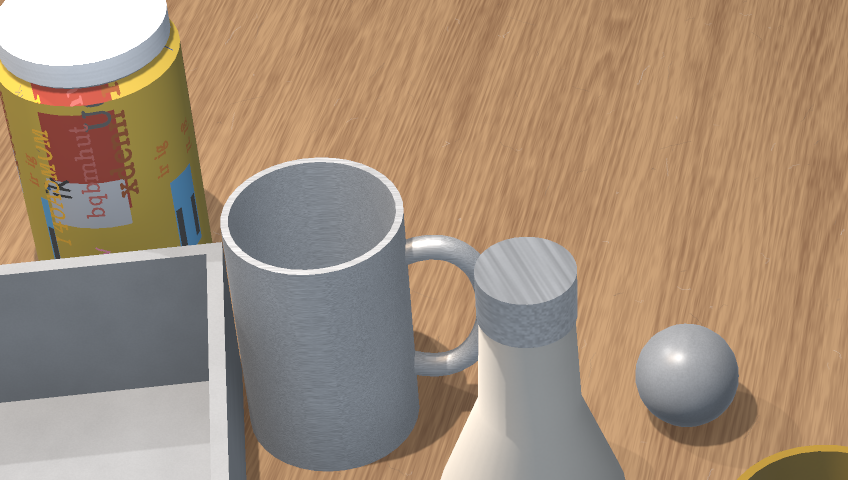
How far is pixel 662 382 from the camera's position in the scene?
33.39 inches

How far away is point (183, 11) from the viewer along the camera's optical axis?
1.133 m

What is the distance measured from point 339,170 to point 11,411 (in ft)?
0.602

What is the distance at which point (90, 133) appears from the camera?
854mm

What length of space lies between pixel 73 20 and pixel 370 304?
17.4 centimetres

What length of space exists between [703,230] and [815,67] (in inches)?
5.62

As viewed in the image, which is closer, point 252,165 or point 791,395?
point 791,395

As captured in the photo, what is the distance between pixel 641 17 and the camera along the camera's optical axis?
110.4 centimetres

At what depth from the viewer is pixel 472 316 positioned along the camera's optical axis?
0.932 metres

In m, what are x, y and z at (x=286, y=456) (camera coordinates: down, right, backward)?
(0.090, -0.057, -0.866)

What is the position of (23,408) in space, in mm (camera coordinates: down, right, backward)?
(73, -173, -899)

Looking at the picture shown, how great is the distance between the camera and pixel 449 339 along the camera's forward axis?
922 mm

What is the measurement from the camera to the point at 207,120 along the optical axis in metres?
1.056

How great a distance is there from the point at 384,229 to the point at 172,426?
128 mm

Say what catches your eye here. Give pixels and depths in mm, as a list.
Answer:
- jar (101,126): 853 mm
- ball (687,375): 844 mm

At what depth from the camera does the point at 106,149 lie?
0.861 m

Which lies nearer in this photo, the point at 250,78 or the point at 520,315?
the point at 520,315
